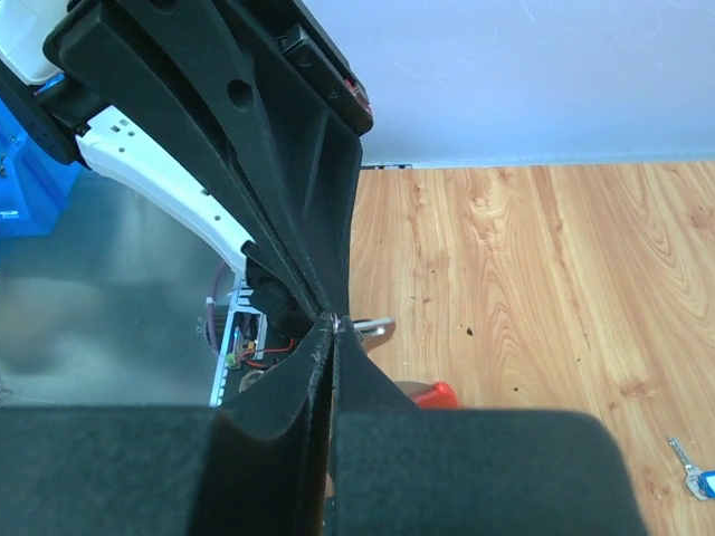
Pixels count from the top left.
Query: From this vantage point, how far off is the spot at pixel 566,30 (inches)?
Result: About 22.5 inches.
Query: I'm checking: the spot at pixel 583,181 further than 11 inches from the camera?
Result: Yes.
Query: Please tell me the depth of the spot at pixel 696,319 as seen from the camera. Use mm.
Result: About 504 millimeters.
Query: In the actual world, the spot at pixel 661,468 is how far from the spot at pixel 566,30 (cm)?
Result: About 48.5 centimeters.
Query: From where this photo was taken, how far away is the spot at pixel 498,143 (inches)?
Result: About 27.6 inches.
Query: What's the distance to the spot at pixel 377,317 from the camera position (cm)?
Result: About 52.5 centimeters.
